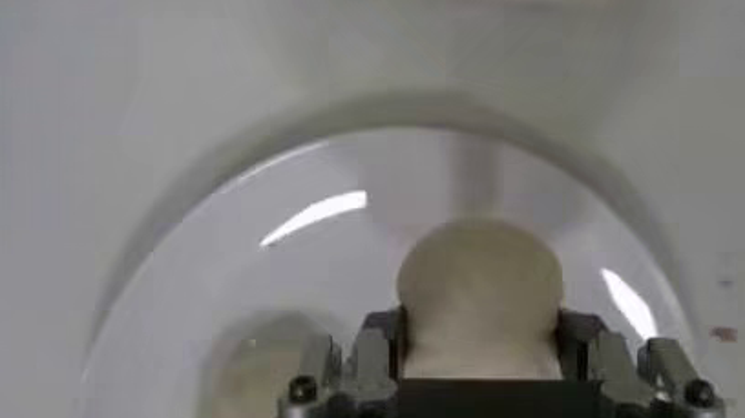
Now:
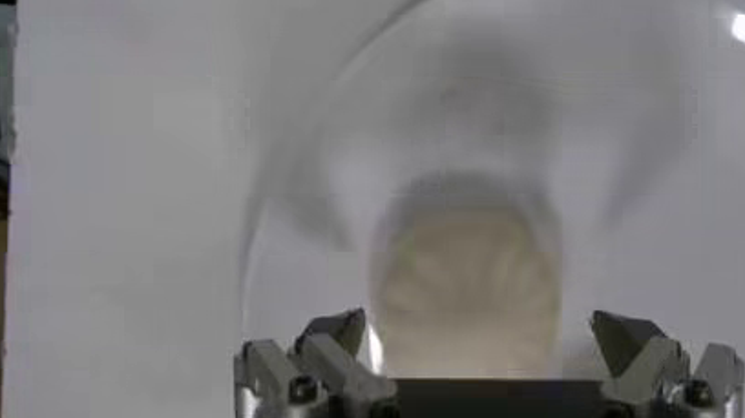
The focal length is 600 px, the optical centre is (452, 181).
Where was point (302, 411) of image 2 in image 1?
on the gripper
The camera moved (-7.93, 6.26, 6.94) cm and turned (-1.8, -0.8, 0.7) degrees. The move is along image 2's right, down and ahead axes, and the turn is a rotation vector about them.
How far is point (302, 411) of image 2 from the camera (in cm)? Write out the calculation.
In image 1: it moves with the camera, so can't triangulate
Estimated depth ≈ 14.1 cm
